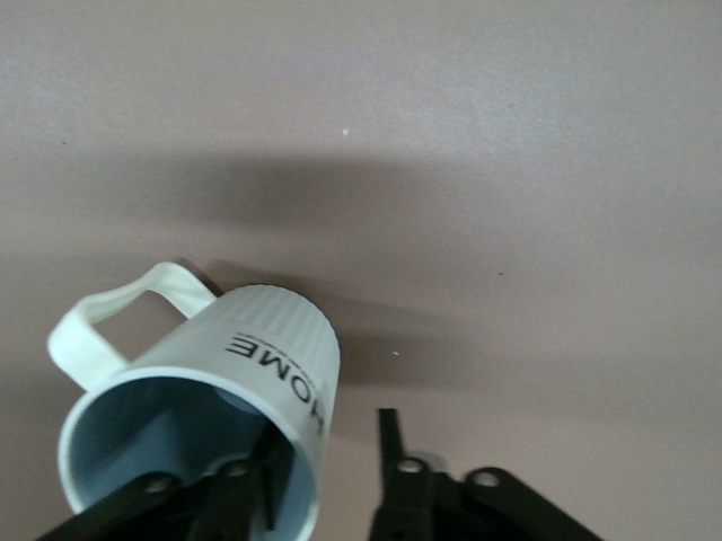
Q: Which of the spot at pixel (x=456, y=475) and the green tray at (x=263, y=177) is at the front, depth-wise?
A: not in this picture
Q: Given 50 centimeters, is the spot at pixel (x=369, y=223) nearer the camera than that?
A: yes
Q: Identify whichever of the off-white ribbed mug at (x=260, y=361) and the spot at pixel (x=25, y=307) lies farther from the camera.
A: spot at pixel (x=25, y=307)
